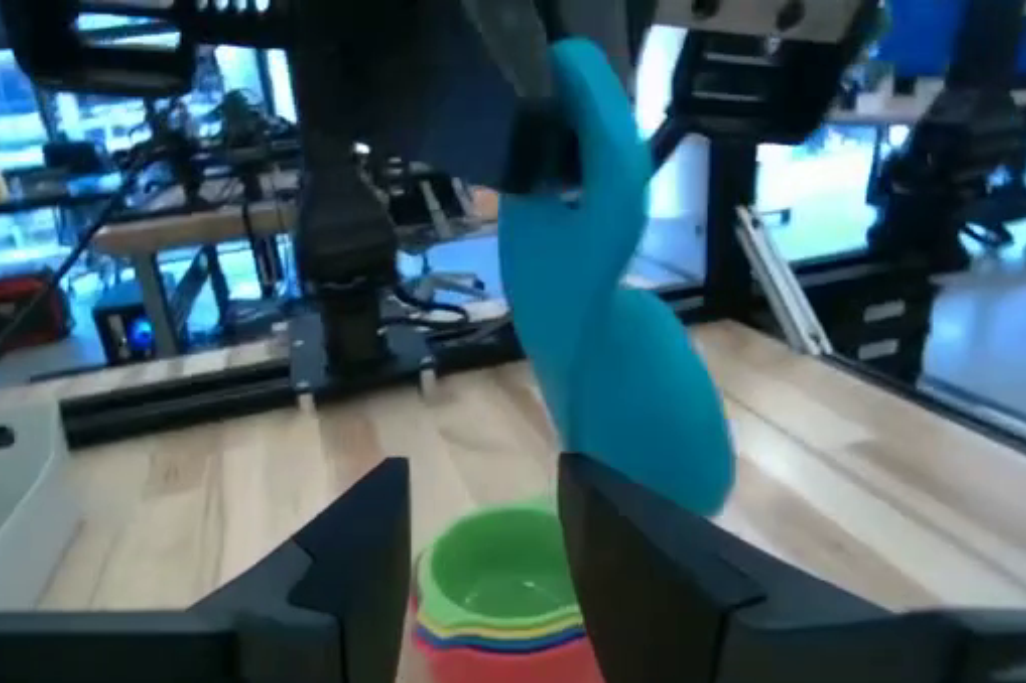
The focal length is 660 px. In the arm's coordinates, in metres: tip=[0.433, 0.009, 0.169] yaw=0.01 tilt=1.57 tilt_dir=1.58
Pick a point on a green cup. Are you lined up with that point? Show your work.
Green cup: pixel (494, 585)
Going straight down, the gripper lands at: (484, 483)
Error right in the picture ~ 0.002 m
Error up in the picture ~ 0.139 m, after correcting for the viewing angle (in raw pixels, the point is below the landing spot)
Picture right, in the arm's axes = (cos(yaw), sin(yaw)) = (cos(0.01), sin(0.01)) = (1.000, 0.010)
Picture up, in the arm's axes = (-sin(yaw), cos(yaw)) = (-0.010, 1.000)
Move = error right * picture right + error up * picture up = 0.002 * (1.000, 0.010) + 0.139 * (-0.010, 1.000) = (0.001, 0.139) m
Goal = tip + move = (0.433, 0.009) + (0.001, 0.139) = (0.434, 0.148) m
Length of the move = sqrt(0.001**2 + 0.139**2) = 0.139 m
Lined up (within 0.02 m)? 0.139 >= 0.02, so no
